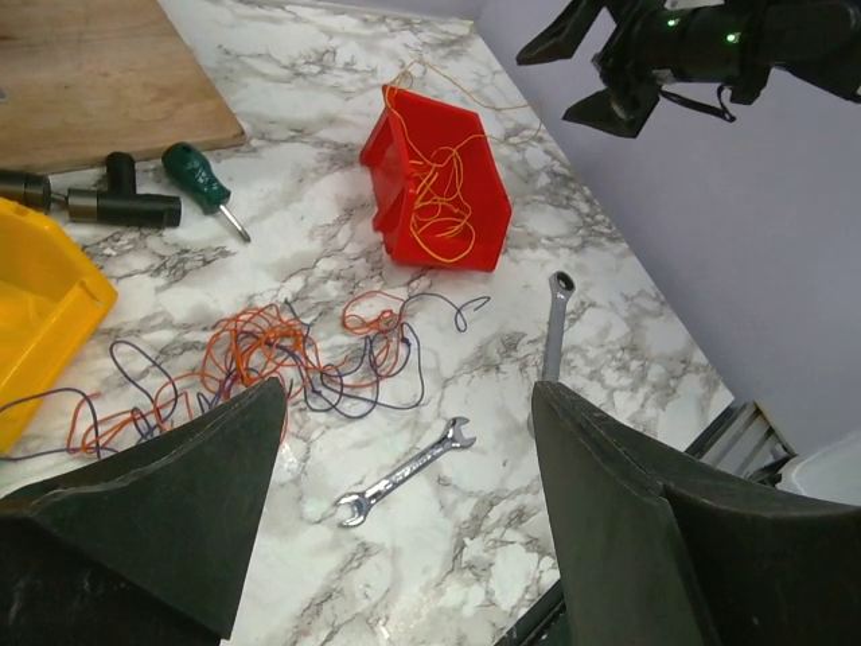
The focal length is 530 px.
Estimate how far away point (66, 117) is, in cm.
41.4
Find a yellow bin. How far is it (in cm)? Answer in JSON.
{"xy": [55, 295], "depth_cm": 35.0}
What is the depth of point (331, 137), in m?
0.572
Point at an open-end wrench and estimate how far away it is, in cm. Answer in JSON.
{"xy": [363, 501], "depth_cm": 40.2}
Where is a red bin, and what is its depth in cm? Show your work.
Location: (444, 214)
Edges: (369, 168), (509, 203)
Apparent span = √((509 − 369)² + (203 − 168)²) = 144 px
Real span ≈ 15.4 cm
Depth = focal length × real span ÷ apparent span = 530 × 15.4 ÷ 144 = 56.7 cm
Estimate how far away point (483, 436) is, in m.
0.486
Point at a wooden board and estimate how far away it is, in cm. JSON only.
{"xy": [100, 77], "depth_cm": 44.7}
